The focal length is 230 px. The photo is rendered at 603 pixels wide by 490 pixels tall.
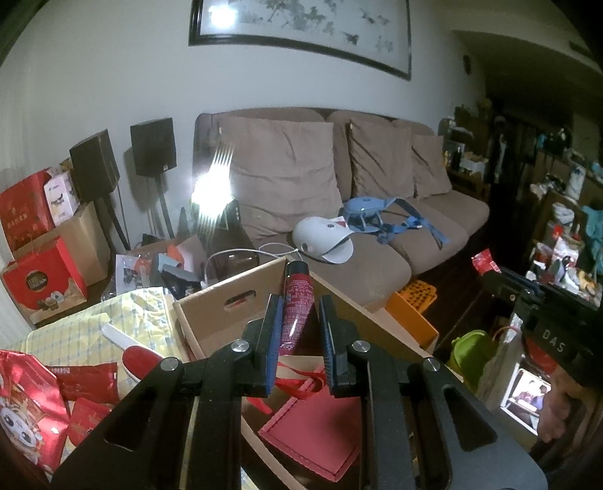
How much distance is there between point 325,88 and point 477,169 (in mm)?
1759

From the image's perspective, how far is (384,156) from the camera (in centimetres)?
121.1

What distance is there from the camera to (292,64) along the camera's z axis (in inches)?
39.17

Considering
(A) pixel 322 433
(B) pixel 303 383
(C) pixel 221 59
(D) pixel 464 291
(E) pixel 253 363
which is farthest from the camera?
(D) pixel 464 291

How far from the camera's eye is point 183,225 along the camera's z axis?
1.038m

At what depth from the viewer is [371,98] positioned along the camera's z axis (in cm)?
135.1

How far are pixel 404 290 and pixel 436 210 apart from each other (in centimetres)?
59.4

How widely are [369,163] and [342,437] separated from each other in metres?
1.235

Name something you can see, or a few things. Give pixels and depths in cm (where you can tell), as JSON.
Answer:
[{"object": "yellow checked cloth", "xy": [75, 335]}, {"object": "red tube", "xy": [297, 301], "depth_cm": 11.7}, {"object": "open box", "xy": [211, 320], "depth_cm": 39.4}]

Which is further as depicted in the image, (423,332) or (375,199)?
(375,199)

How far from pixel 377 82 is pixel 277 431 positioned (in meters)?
1.847

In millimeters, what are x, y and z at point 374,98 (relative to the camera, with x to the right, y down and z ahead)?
(528, -1019, 1365)

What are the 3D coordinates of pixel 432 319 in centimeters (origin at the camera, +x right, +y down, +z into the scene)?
(68.7, 40.1, 101.8)

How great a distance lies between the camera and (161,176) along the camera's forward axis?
95.1cm

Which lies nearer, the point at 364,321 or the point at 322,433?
the point at 322,433

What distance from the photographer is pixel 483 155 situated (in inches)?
74.44

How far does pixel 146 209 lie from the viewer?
38.32 inches

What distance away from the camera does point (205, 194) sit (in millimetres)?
594
